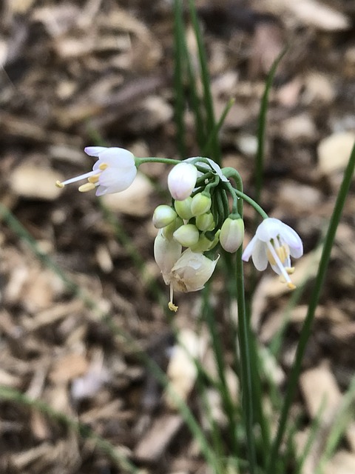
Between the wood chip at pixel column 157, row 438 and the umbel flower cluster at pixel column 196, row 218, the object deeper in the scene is the wood chip.
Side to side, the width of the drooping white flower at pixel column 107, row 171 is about 1 centimetre.
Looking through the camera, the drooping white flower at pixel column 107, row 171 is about 16 centimetres away.
